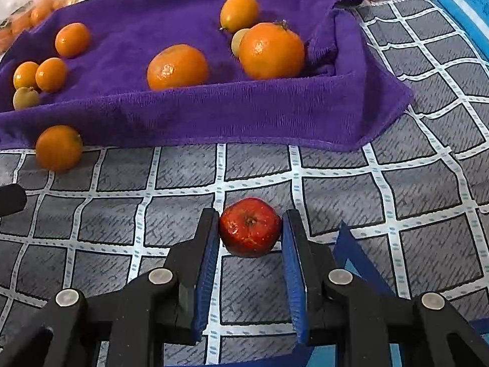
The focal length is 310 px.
Vertical direction of the towel @ (194, 120) from the small red fruit @ (250, 226) in the frame: up
the small red fruit @ (250, 226) is the destination; in depth from the camera, the towel @ (194, 120) goes closer
